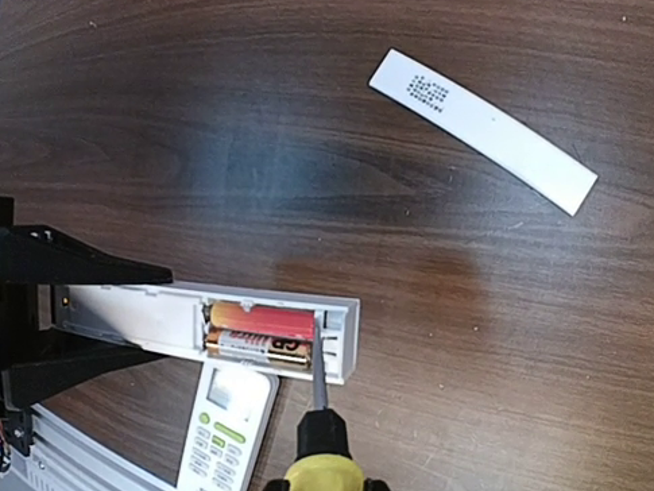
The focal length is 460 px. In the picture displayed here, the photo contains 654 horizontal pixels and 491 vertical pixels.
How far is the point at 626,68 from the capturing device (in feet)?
0.75

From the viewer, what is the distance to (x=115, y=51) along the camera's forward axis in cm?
37.5

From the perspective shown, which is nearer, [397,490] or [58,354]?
[58,354]

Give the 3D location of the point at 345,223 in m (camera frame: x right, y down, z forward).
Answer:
(0.012, -0.014, 0.292)

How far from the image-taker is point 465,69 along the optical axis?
10.41 inches

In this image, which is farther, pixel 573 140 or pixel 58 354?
pixel 573 140

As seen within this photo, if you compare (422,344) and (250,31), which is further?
(250,31)

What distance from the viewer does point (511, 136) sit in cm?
25.1

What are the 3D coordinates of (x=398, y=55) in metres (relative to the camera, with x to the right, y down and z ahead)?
(0.046, -0.122, 0.275)

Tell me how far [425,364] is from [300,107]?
189 millimetres

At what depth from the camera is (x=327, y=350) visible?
163mm

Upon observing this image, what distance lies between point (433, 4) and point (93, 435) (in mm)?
469

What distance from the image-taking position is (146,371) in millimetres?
352

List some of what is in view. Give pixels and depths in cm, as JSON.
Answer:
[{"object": "cover", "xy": [482, 130], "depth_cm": 25.8}, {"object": "screwdriver", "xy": [318, 476], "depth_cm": 8.9}]

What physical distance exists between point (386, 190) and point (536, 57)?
0.425 ft

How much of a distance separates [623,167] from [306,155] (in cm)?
20.3

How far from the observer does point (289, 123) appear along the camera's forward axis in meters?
0.31

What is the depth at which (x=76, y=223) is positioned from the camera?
0.39 metres
